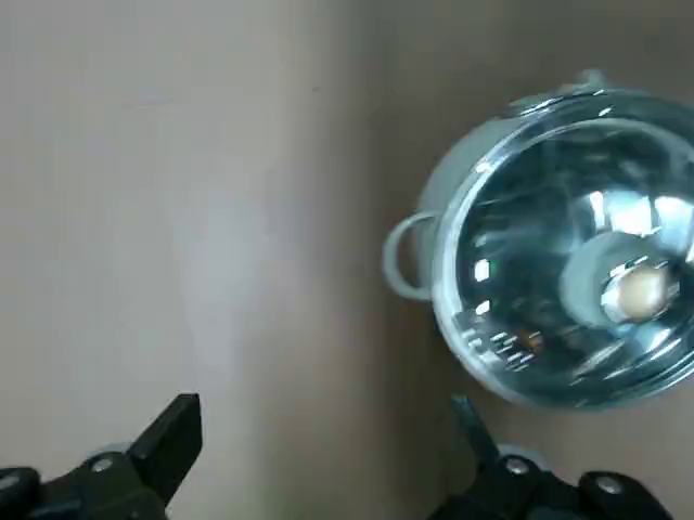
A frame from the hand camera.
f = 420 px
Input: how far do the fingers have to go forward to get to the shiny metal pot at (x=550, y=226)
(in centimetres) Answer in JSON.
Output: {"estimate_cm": 20.3}
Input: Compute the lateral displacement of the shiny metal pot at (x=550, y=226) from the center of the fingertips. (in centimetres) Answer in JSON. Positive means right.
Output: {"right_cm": 17.1}
